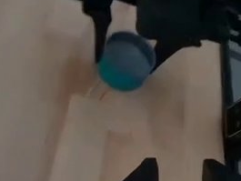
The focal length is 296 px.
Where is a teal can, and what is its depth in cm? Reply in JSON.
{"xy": [126, 59], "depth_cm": 34.1}
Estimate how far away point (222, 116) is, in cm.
40.9
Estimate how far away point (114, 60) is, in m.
0.332
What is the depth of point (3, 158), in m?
0.268
